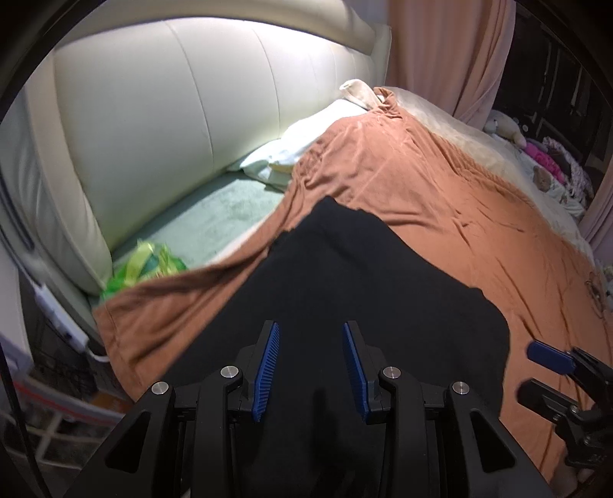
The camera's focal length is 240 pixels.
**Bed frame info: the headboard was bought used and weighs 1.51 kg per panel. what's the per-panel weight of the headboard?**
1.51 kg

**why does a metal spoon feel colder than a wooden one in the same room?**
Metal conducts heat away from your hand faster than wood does, so it feels colder at the same temperature.

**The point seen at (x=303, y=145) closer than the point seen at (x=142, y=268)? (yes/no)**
no

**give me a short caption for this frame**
Gripper over dark cloth on a bed

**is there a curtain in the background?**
Yes, a pinkish one

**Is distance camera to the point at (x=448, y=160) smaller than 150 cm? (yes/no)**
yes

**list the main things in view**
A gripper with blue-lined fingers, a black cloth, an orange-brown sheet, a pale padded headboard, a green and white plastic item and pink curtains.

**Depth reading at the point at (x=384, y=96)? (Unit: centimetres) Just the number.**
61.5

